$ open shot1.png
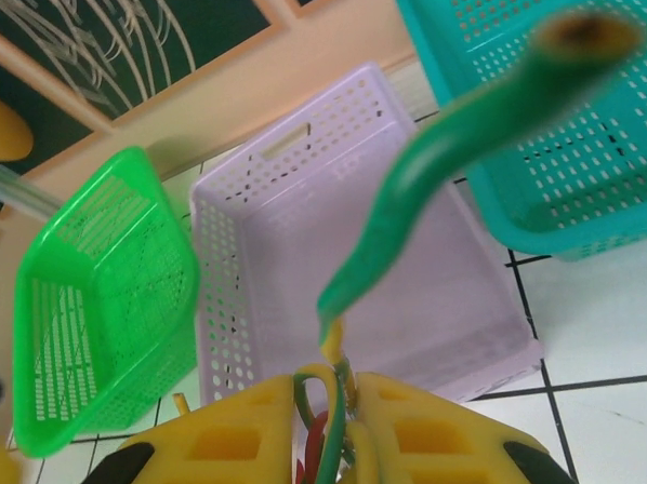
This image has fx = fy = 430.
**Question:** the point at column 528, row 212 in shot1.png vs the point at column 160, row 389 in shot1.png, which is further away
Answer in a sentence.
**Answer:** It's the point at column 160, row 389 in shot1.png.

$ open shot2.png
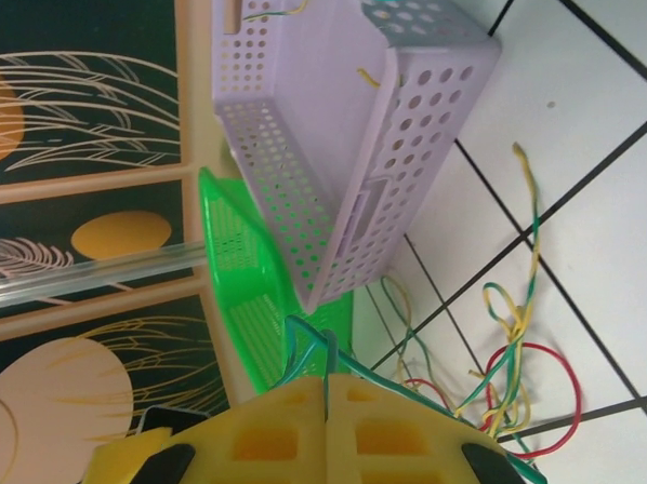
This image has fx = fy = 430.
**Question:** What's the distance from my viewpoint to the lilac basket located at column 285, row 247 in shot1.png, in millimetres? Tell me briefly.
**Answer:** 491 millimeters.

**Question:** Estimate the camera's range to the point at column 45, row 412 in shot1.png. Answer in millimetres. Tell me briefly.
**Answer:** 459 millimeters or so.

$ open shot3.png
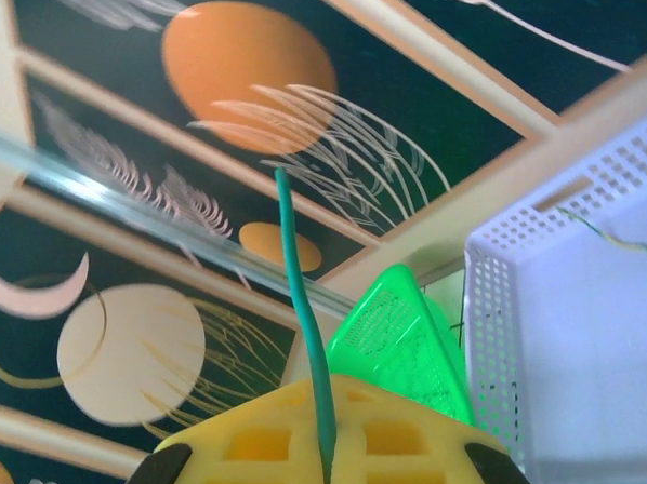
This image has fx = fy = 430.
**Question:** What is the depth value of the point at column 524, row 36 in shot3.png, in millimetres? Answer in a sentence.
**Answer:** It's roughly 409 millimeters from the lens.

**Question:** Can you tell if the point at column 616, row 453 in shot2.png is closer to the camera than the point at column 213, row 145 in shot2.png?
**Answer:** yes

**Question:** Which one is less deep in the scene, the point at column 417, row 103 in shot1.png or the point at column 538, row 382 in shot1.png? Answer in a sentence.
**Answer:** The point at column 538, row 382 in shot1.png is in front.

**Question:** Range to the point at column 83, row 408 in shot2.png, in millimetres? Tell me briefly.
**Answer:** Around 750 millimeters.

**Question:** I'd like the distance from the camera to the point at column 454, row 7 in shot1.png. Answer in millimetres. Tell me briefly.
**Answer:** About 450 millimeters from the camera.

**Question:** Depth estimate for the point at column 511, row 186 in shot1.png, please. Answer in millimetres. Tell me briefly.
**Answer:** Looks like 348 millimeters.

